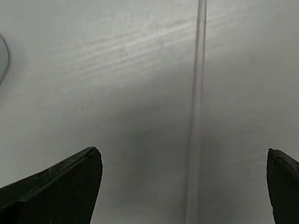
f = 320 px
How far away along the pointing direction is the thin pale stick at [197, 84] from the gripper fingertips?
7.9 cm
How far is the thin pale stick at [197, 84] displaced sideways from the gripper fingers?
right 0.7 cm
